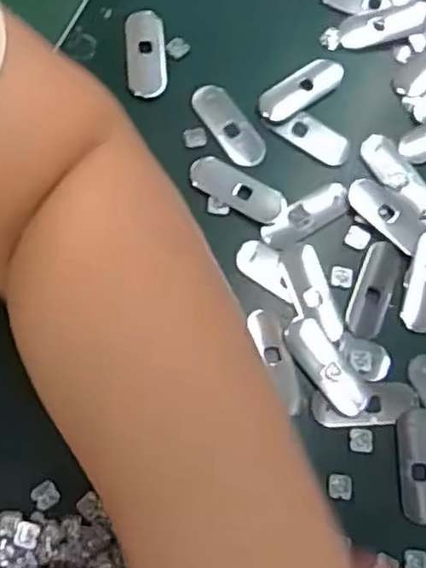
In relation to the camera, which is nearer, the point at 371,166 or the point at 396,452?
the point at 396,452

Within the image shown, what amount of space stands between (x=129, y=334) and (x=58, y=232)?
0.04m

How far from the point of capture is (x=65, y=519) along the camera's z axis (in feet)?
0.97

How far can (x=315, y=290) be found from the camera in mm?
332

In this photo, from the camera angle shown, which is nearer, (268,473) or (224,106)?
(268,473)

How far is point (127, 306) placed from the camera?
22.7 centimetres

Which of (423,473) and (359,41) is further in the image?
(359,41)

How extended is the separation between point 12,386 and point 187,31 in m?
0.28

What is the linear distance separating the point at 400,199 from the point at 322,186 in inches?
1.61

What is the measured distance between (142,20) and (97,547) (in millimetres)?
267

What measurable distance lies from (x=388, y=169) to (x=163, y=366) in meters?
0.19

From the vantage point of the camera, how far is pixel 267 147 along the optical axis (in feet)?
1.15

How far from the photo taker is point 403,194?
35.1 centimetres

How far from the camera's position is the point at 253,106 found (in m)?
0.36

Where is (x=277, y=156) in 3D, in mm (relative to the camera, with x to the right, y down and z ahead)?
(33, -66, 352)

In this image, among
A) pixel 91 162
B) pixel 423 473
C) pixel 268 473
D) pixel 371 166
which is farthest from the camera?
pixel 371 166

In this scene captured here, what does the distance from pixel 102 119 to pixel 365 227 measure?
0.15 m

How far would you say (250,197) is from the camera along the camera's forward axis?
0.34m

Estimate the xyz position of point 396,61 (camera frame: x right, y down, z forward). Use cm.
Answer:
(10.0, -12.1, 37.3)

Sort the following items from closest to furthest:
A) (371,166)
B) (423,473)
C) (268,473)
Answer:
(268,473), (423,473), (371,166)

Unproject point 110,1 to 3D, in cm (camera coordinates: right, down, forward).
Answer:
(-5.6, -15.5, 36.9)

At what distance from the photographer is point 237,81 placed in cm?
36.1

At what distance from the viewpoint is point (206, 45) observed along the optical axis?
36.8 centimetres
